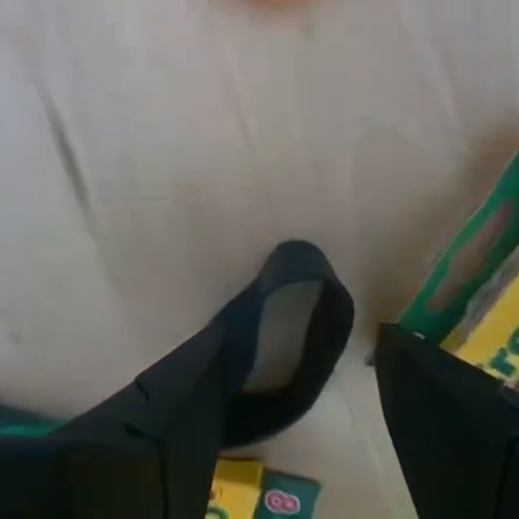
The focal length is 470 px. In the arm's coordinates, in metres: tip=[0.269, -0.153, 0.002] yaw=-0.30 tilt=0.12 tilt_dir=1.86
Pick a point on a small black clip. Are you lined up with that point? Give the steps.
Small black clip: pixel (283, 339)
Where the gripper would land: (300, 331)
Error right in the image ≈ -0.004 m
Error up in the image ≈ -0.003 m
Image right, in the arm's axes = (cos(yaw), sin(yaw)) = (cos(-0.30), sin(-0.30)) = (0.955, -0.296)
Image up, in the arm's axes = (-sin(yaw), cos(yaw)) = (0.296, 0.955)
Move = error right × image right + error up × image up = -0.004 × (0.955, -0.296) + (-0.003) × (0.296, 0.955) = (-0.005, -0.002) m
New position = tip + move = (0.269, -0.153) + (-0.005, -0.002) = (0.264, -0.155) m
Distance to move = √((-0.005)² + (-0.002)²) = 0.005 m
Lined up (within 0.02 m)? 0.005 < 0.02, so yes
